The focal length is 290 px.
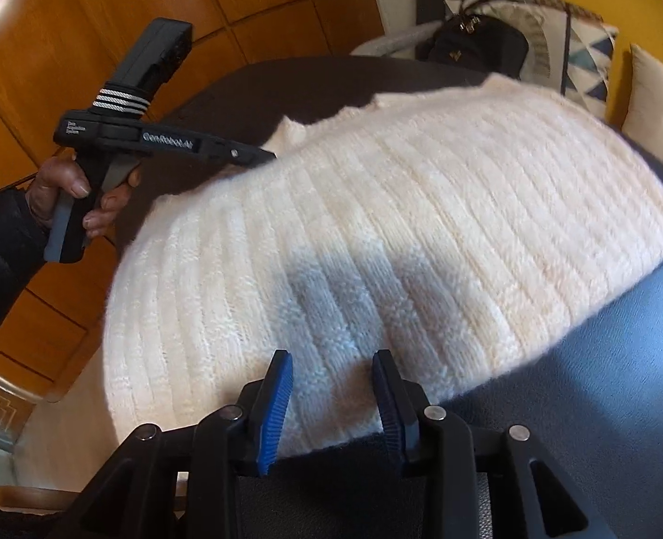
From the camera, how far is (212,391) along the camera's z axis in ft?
0.40

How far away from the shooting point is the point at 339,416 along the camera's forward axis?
11.0cm

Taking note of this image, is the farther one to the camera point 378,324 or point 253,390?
point 378,324

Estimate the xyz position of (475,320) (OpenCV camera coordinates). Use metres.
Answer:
(0.060, 0.021, 0.109)

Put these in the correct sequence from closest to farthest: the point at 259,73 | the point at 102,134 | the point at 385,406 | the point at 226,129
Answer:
the point at 385,406, the point at 102,134, the point at 226,129, the point at 259,73

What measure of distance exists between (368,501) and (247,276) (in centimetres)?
13.4

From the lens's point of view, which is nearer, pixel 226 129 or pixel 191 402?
pixel 191 402

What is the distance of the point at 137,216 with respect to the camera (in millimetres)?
338

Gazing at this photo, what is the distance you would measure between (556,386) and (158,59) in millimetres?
296

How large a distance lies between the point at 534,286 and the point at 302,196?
0.14 meters

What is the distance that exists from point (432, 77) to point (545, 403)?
394 mm

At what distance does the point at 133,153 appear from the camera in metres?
0.14

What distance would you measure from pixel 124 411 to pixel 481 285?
8.02 inches

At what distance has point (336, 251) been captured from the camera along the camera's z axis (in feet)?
0.47

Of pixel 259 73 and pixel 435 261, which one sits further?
pixel 259 73

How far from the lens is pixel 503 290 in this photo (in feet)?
0.37

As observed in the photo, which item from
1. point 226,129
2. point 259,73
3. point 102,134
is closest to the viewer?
point 102,134

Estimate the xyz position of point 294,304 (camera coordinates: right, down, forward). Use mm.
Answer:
(-18, 16, 137)

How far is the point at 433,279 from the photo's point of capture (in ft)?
0.40

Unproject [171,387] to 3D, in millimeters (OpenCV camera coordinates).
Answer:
(-85, 62, 128)

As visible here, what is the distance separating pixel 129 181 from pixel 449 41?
75.4cm

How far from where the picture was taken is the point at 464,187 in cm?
14.2

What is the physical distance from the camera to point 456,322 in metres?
0.11
